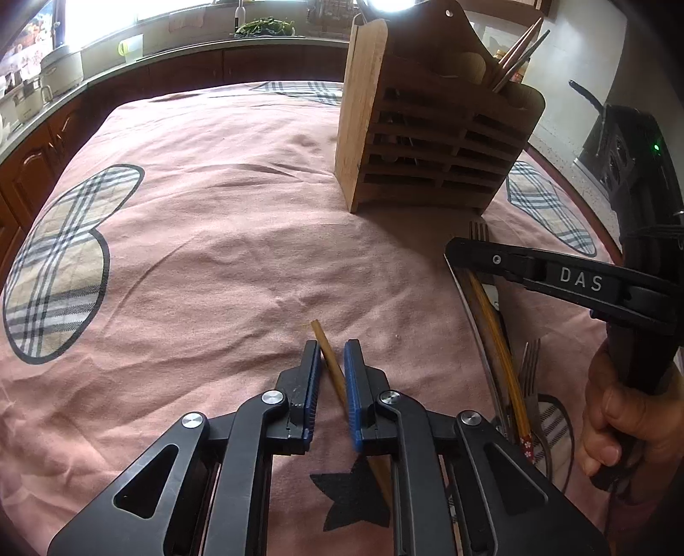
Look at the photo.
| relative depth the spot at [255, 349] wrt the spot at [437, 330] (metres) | -0.021 |
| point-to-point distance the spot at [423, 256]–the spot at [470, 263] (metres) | 0.036 |
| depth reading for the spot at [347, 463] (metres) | 0.095 |
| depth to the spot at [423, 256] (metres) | 0.172 |
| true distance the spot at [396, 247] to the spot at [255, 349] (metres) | 0.111 |
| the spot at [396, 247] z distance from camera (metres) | 0.173 |
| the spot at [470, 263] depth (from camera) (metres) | 0.143 |
